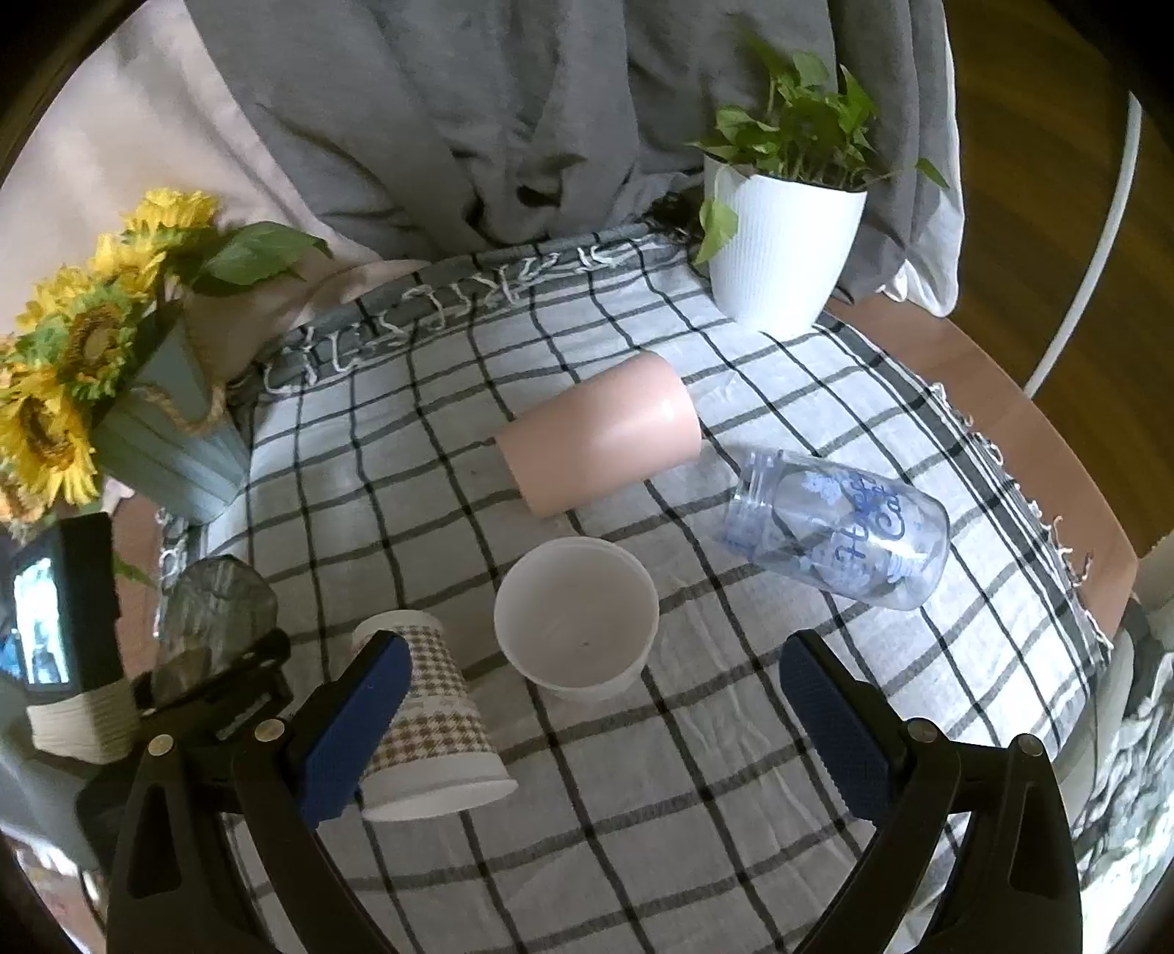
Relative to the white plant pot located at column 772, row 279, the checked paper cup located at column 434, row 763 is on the left in the image.
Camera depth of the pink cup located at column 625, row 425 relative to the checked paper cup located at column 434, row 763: farther.
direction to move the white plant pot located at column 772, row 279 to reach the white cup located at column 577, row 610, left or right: left
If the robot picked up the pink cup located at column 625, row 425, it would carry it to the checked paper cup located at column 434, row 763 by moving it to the left in the frame.
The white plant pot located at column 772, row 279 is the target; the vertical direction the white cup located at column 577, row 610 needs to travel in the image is up.
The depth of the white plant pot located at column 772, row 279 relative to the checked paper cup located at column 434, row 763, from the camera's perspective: farther.
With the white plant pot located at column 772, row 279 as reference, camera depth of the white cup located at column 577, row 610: closer.
